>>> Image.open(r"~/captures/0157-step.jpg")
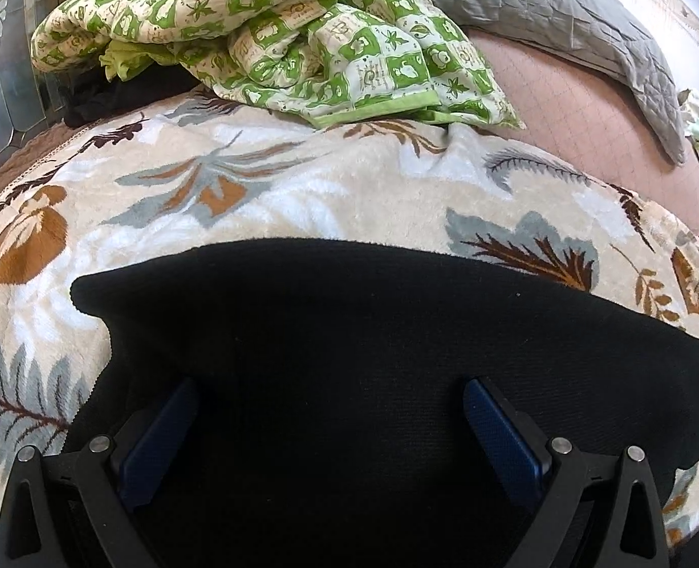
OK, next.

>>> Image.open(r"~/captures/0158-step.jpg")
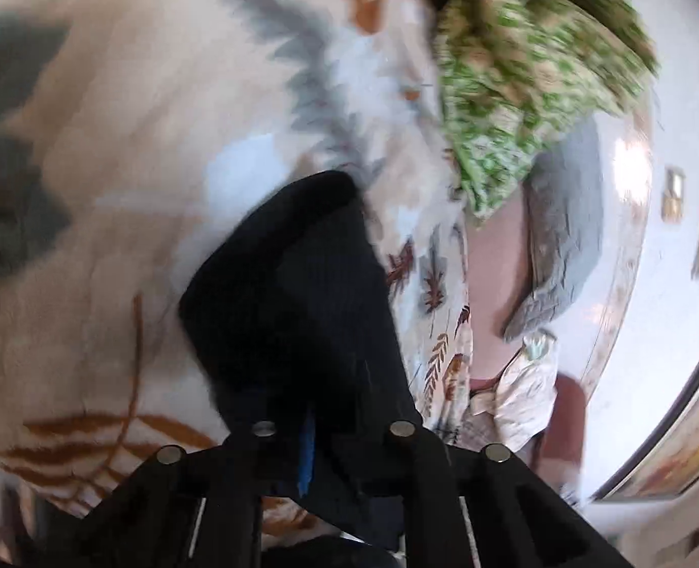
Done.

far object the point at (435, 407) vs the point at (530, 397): The point at (530, 397).
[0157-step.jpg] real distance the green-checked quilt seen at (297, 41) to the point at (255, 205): 26.3 cm.
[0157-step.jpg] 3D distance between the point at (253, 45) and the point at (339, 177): 22.4 cm.
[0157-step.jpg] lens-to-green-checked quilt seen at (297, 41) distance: 26.1 cm.
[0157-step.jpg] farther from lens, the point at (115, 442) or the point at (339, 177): The point at (339, 177).
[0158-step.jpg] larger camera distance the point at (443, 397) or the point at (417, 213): The point at (443, 397).
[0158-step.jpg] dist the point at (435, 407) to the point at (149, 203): 60.1 cm.
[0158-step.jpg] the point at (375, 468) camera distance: 7.0 cm.
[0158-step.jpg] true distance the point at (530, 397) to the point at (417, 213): 92.2 cm.
